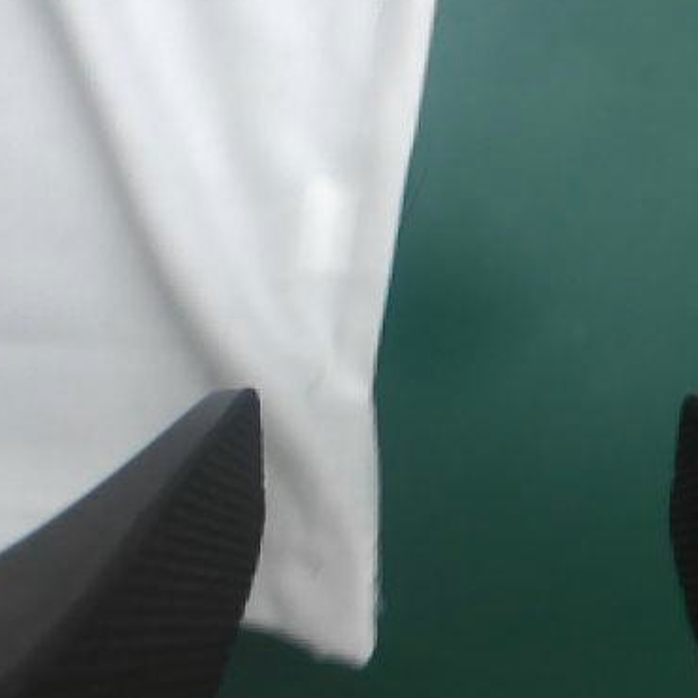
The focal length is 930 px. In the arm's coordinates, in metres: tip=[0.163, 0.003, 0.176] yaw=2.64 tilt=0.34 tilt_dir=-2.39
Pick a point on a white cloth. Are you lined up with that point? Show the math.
White cloth: pixel (144, 21)
Where the gripper would land: (415, 328)
Gap right in the image ≈ -0.063 m
Gap up in the image ≈ 0.071 m
Image right, in the arm's axes = (cos(yaw), sin(yaw)) = (cos(2.64), sin(2.64)) = (-0.877, 0.481)
Image up, in the arm's axes = (-sin(yaw), cos(yaw)) = (-0.481, -0.877)
Move = gap right × image right + gap up × image up = -0.063 × (-0.877, 0.481) + 0.071 × (-0.481, -0.877) = (0.021, -0.093) m
Target = tip + move = (0.163, 0.003) + (0.021, -0.093) = (0.184, -0.090) m
Distance to move = √(0.021² + (-0.093)²) = 0.095 m
Lined up (within 0.02 m)? 0.095 ≥ 0.02, so no
